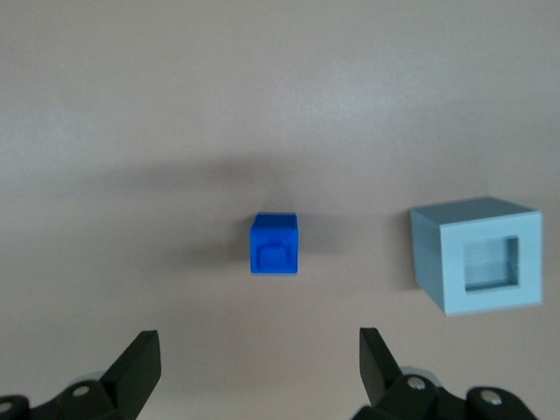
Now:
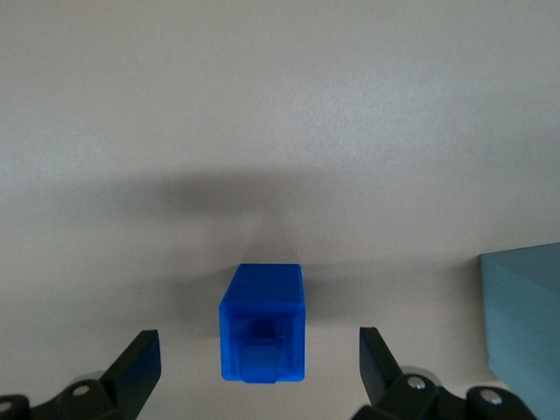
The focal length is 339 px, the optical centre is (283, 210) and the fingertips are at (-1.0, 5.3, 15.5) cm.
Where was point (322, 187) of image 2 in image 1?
[310, 164]
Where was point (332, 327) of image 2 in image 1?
[314, 254]
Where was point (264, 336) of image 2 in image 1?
[275, 247]
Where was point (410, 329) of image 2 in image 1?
[365, 257]
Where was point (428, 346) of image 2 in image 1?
[376, 268]
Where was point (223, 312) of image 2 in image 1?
[252, 235]
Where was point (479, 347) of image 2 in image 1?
[410, 270]
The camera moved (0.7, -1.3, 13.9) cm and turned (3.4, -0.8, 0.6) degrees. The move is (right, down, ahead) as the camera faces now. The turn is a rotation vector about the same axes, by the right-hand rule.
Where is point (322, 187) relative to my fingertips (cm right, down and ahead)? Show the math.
Match in image 1: (310, 164)
Lens distortion: small
With the camera's turn undone = (310, 164) rotated by (-3.4, 0.8, -0.6) degrees = (314, 184)
Parallax in x = 314 - 322 = -8 px, too small to triangulate
Estimated depth ~ 23.6 cm
Right of the camera = (x - centre x) * depth / focal length = (322 - 283) * 23.6 / 339 = 2.7 cm
Down from the camera = (y - centre y) * depth / focal length = (187 - 210) * 23.6 / 339 = -1.6 cm
From the fingertips = (right, down, depth) - fingertips = (2.7, -1.6, 23.6) - (-1.0, 5.3, 15.5) = (3.7, -6.9, 8.1) cm
Between the fingers? no
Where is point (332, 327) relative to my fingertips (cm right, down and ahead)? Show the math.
Match in image 1: (314, 254)
Lens distortion: small
With the camera's turn undone = (314, 254) rotated by (-3.4, 0.8, -0.6) degrees = (320, 274)
Parallax in y = 274 - 327 = -53 px
Pixels from centre = 274 - 210 = 64 px
Depth = (focal length * move down - pixels from centre * move ahead) / parallax = (339 * (-1.3) - 64 * 13.9) / (-53) = (-440.7 - 889.6) / (-53) = -1330.3 / (-53) = 25.1 cm
Right of the camera = (x - centre x) * depth / focal length = (332 - 283) * 25.1 / 339 = 3.6 cm
Down from the camera = (y - centre y) * depth / focal length = (327 - 210) * 25.1 / 339 = 8.7 cm
From the fingertips = (right, down, depth) - fingertips = (3.6, 8.7, 25.1) - (-1.0, 5.3, 15.5) = (4.6, 3.4, 9.6) cm
Between the fingers? no
